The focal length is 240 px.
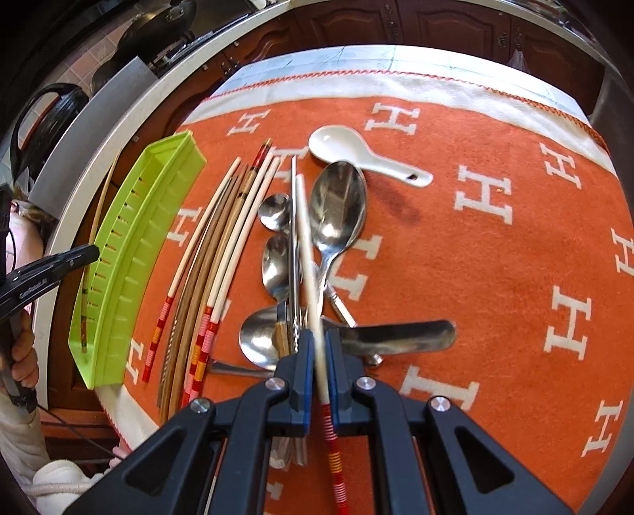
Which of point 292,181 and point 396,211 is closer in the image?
point 396,211

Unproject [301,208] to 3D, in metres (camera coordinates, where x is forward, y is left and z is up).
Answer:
(0.155, 0.011, 0.042)

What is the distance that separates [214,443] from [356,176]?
162 mm

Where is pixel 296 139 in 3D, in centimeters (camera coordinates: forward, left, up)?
(20.9, 2.1, 13.0)

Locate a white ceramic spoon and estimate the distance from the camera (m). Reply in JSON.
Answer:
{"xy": [356, 153], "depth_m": 0.171}

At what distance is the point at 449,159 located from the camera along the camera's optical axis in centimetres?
15.5

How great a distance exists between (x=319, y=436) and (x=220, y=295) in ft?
0.392

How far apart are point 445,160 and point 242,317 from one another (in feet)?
0.638

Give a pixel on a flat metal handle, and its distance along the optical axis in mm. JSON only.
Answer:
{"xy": [400, 334], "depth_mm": 95}

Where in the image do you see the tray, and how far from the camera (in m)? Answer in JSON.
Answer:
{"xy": [130, 252], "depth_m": 0.184}

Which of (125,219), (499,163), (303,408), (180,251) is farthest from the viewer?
(125,219)

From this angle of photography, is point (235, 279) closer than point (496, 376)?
No

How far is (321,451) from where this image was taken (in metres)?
0.118

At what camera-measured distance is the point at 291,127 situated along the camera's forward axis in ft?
0.722

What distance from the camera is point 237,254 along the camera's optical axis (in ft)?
0.583

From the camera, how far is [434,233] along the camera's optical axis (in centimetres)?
14.2

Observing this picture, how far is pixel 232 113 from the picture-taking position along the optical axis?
275mm

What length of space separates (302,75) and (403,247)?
302 millimetres

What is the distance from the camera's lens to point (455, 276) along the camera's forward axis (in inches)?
5.12

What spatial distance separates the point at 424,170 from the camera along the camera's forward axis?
158 millimetres
